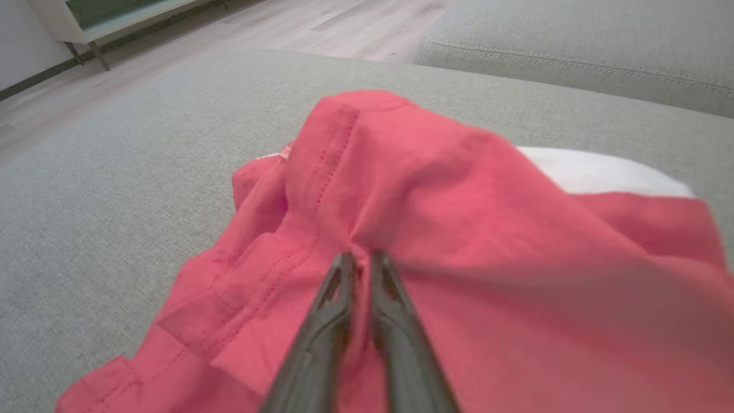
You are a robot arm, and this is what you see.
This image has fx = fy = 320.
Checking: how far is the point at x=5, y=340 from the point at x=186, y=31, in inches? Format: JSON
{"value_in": 89.9}

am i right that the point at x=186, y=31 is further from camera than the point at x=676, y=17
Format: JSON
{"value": true}

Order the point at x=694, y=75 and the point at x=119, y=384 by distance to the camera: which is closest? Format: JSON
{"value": "point at x=119, y=384"}

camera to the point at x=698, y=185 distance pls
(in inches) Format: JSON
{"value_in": 6.3}

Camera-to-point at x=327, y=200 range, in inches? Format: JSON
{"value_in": 4.2}

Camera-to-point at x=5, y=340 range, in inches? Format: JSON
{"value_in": 5.7}

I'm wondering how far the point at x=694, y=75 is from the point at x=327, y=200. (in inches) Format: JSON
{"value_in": 18.1}

